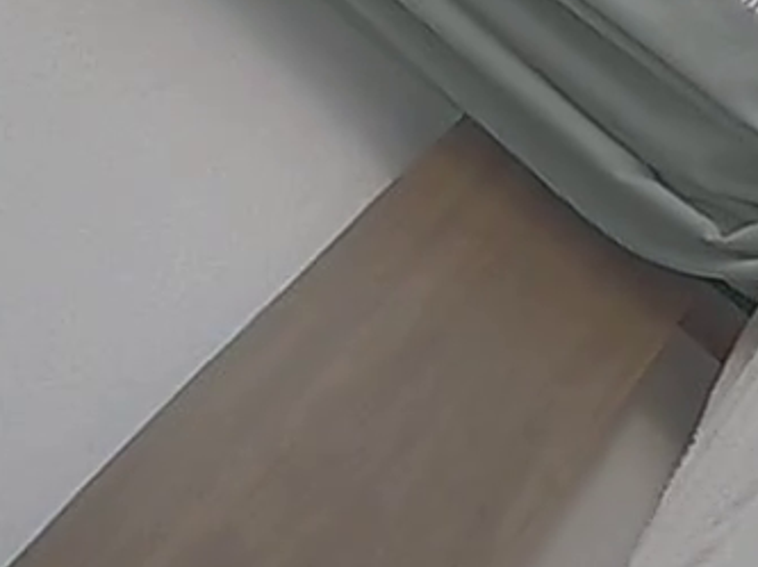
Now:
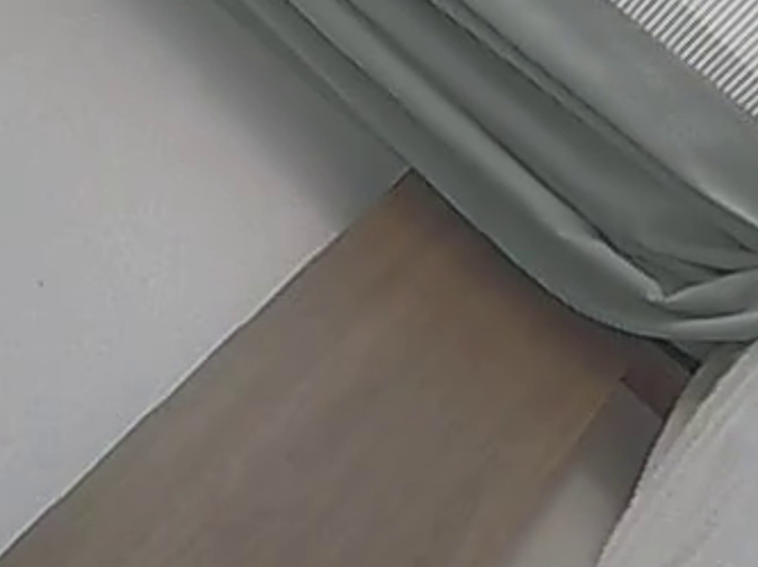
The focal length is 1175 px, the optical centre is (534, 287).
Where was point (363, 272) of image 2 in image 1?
[419, 217]
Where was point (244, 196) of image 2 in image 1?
[297, 145]
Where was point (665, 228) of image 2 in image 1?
[722, 168]
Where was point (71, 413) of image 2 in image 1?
[131, 364]
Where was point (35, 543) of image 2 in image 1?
[98, 493]
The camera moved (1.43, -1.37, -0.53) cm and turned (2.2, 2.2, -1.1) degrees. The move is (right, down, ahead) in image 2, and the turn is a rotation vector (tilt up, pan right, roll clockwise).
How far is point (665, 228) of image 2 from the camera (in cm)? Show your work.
Same point in image 1: (722, 168)
Lens distortion: small
With the camera's turn undone = (722, 168) rotated by (-2.2, -2.2, 1.1) degrees = (677, 217)
Parallax in x = 677 − 665 = 12 px
Pixels from centre = 677 − 534 = 143 px
Depth = (focal length × move right − pixels from centre × move ahead) ÷ parallax = (1175 × 1.43 − 143 × (-0.53)) ÷ 12 = (1680.25 − (-75.79)) ÷ 12 = 1756.04 ÷ 12 = 146.3 cm
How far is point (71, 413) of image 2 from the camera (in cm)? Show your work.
Same point in image 1: (131, 364)
Lens distortion: too large to triangulate
Depth by eye ≈ 121.9 cm
